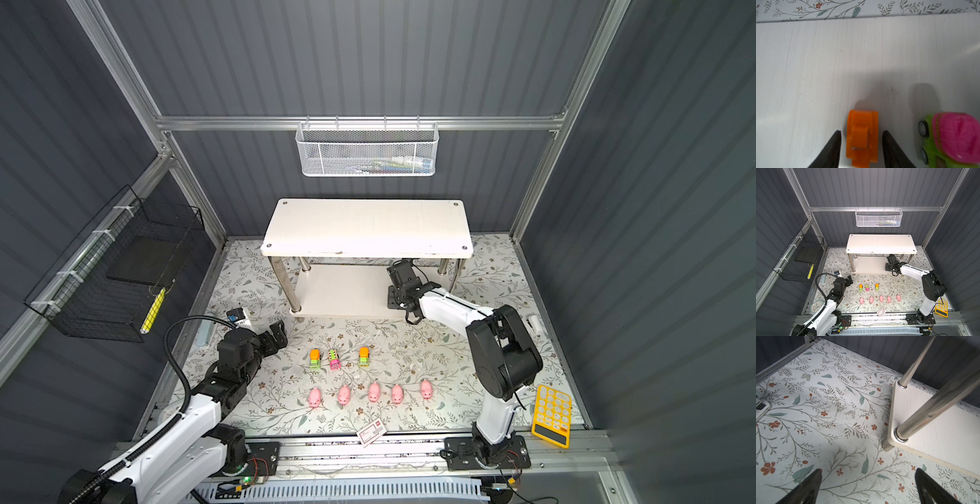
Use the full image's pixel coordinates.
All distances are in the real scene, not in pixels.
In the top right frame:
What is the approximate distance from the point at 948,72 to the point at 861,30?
0.354 ft

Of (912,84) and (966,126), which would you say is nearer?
(966,126)

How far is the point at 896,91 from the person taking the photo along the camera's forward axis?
105 millimetres

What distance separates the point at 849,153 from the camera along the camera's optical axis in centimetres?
8.1

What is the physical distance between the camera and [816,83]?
0.112 m

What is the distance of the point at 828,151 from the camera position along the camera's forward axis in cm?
6.6

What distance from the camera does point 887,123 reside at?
0.101m

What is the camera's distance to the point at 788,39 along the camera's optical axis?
124 mm

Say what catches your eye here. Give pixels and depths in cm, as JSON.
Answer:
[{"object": "small orange car", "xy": [862, 138], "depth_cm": 7.0}]

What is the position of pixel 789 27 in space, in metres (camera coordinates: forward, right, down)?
(0.127, -0.113, -0.077)

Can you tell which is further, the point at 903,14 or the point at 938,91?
the point at 903,14

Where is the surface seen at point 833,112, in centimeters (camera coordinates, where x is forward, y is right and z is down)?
(10.6, -3.9, 3.0)

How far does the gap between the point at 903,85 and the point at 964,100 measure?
0.192 feet

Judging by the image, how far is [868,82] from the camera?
0.355ft

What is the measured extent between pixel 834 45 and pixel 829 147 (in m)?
0.104

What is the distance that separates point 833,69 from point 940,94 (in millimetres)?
119

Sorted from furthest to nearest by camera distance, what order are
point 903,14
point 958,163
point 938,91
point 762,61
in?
point 903,14 > point 762,61 > point 938,91 > point 958,163

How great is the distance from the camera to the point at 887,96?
105mm
